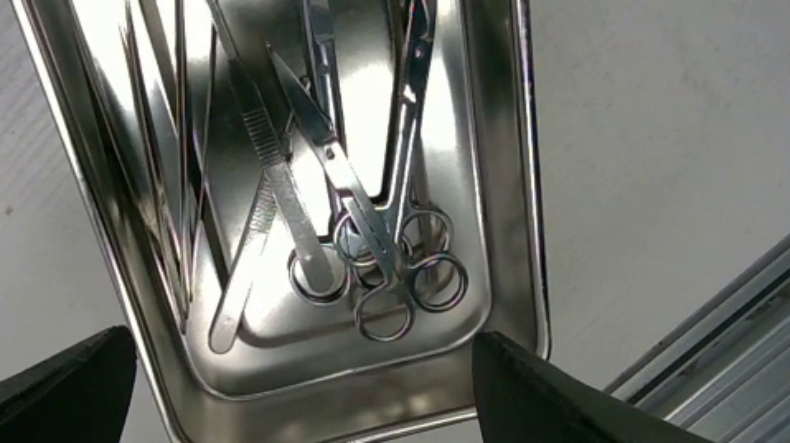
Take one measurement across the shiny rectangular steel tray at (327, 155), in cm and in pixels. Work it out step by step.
Actual span ≈ 15.3 cm
Opposite edges: (76, 172), (534, 142)
Span in pixels = √((534 - 76)² + (172 - 142)²) = 459 px
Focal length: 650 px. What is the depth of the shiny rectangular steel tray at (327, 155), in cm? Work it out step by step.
Depth = focal length · actual span / span in pixels = 650 · 15.3 / 459 = 21.7 cm
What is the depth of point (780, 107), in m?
0.289
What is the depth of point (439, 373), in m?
0.291
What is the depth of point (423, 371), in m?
0.294
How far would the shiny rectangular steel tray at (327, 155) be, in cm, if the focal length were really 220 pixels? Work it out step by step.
Depth = focal length · actual span / span in pixels = 220 · 15.3 / 459 = 7.3 cm
